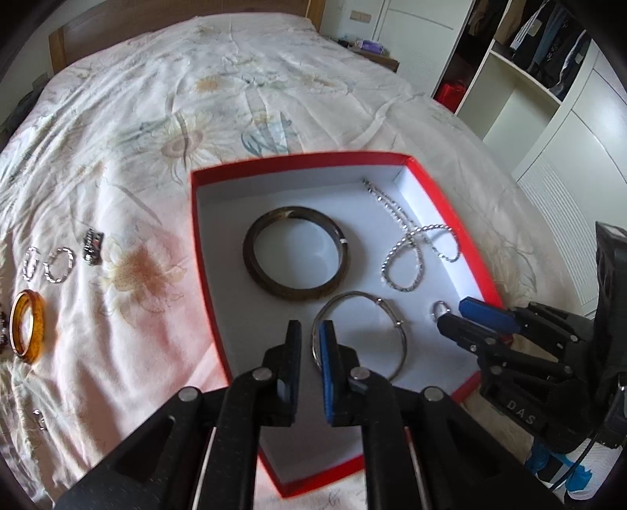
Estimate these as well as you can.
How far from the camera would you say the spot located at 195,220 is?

The camera is separated from the spot located at 195,220 by 135mm.

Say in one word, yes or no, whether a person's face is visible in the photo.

No

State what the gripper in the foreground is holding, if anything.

Nothing

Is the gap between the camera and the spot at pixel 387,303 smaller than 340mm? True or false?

True.

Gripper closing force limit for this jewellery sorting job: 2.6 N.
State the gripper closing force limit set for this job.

2.6 N

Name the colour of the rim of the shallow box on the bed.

Red

